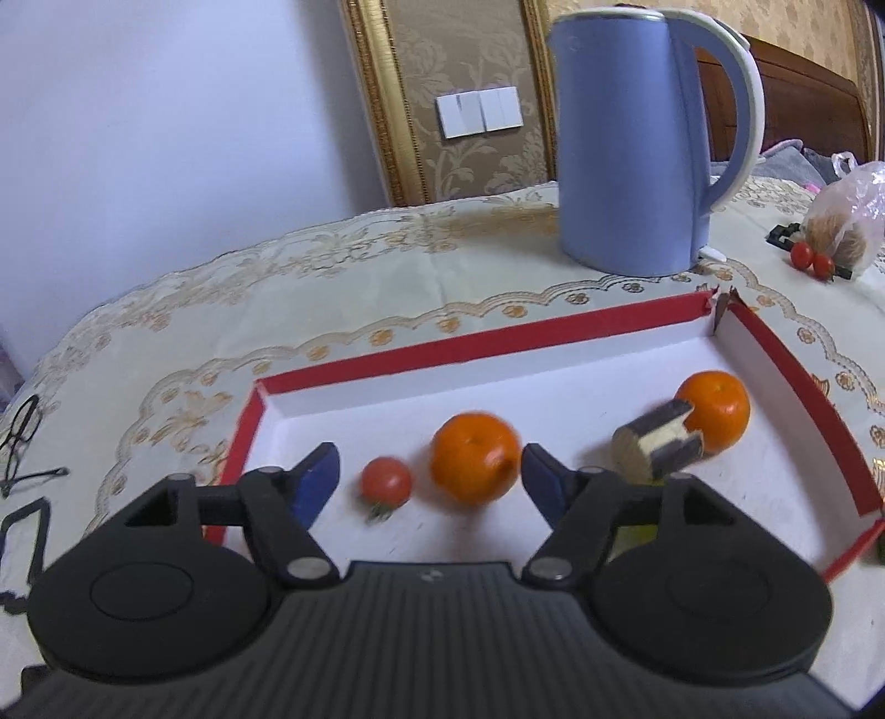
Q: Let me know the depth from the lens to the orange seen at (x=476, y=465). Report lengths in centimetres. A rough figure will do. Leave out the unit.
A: 17
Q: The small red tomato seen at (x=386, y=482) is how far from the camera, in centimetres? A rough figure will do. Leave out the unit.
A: 18
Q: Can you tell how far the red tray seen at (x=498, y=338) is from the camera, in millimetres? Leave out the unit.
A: 239
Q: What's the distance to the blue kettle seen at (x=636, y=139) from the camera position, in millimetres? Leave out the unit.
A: 257
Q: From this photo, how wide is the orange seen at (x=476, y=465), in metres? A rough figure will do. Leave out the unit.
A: 0.04
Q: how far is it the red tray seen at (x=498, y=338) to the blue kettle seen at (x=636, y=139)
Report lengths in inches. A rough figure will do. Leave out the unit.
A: 8
